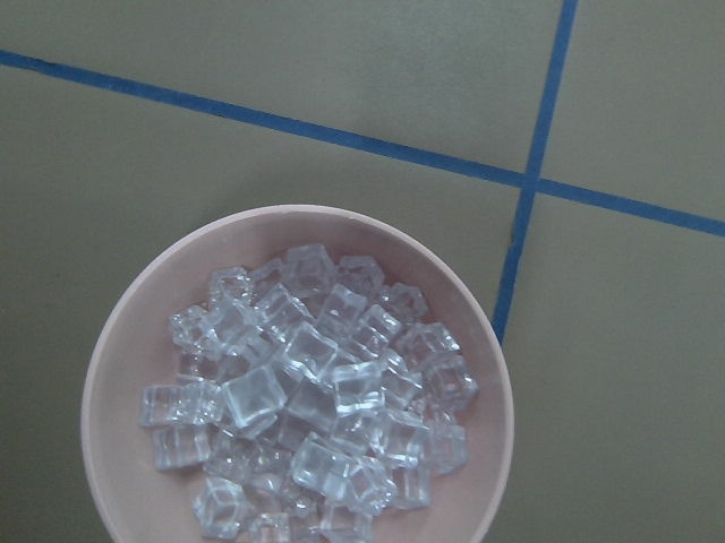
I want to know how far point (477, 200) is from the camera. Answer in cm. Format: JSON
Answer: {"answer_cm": 35.2}
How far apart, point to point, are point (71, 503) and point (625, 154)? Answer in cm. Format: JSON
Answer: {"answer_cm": 43.3}
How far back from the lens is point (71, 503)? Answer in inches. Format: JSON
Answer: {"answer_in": 13.3}
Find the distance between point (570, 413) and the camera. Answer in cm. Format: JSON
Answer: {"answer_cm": 34.4}
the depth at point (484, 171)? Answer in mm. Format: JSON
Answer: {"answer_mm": 353}
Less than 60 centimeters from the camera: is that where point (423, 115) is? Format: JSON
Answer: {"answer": true}
